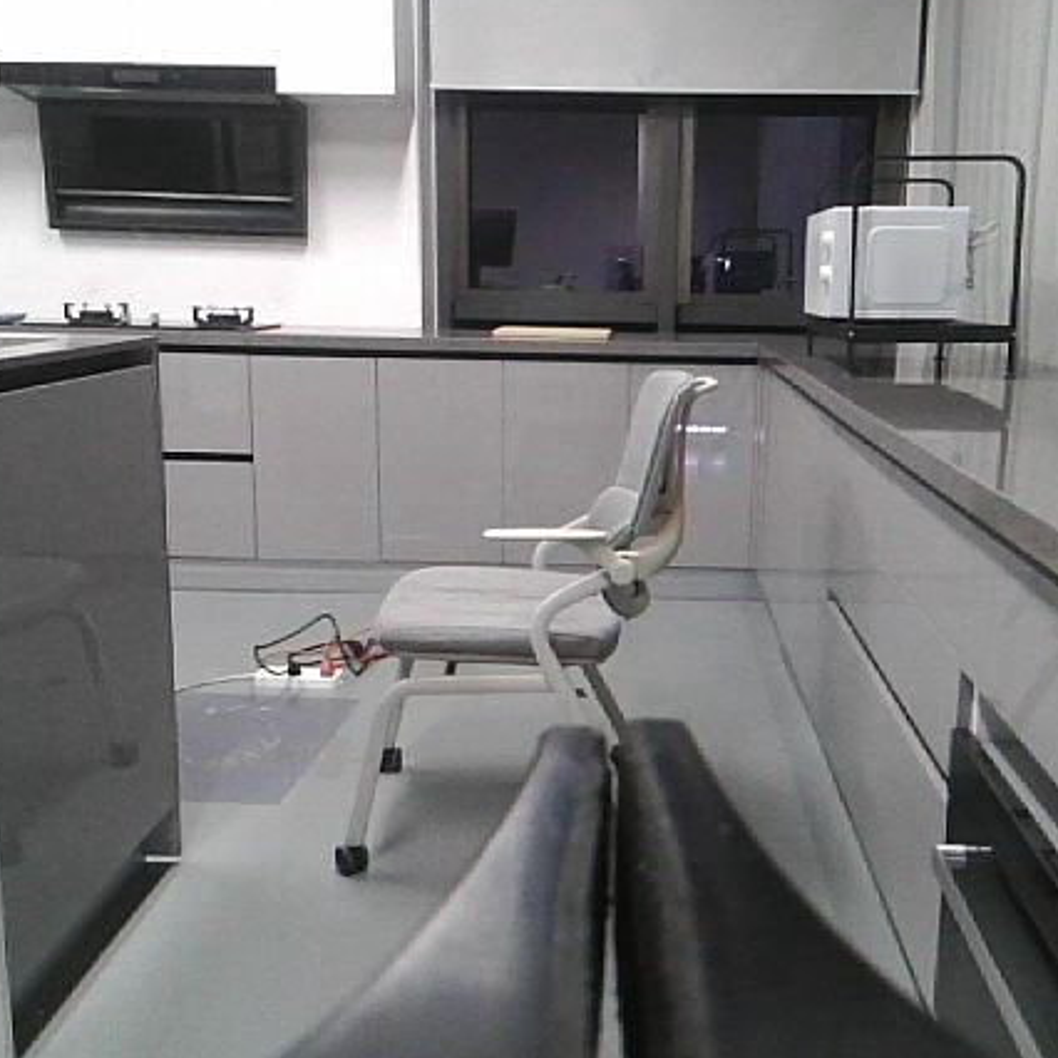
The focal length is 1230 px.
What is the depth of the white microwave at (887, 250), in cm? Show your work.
True span ≈ 24.0 cm
Endpoints: (887, 207), (887, 319)
Span in the image = 319 − 207 = 112 px
Distance = focal length × true span / span in the image = 1230 × 24.0 / 112 = 263.6 cm
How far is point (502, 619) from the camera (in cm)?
215.4
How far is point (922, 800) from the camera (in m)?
1.622
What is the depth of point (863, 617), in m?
2.034
